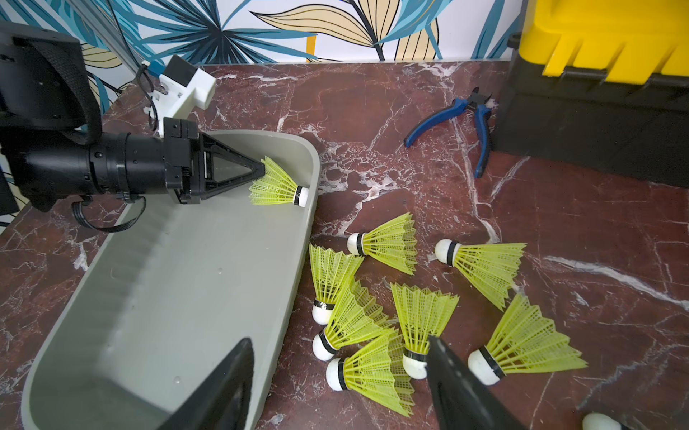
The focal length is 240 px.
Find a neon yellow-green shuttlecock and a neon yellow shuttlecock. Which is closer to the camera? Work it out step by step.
Neon yellow-green shuttlecock: at (333, 266), depth ≈ 25.2 cm
Neon yellow shuttlecock: at (525, 348), depth ≈ 20.0 cm
Compare the depths: 20.0 < 25.2
Answer: neon yellow shuttlecock
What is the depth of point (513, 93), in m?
0.258
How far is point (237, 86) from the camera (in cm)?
51.7
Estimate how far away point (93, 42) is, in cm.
58.4
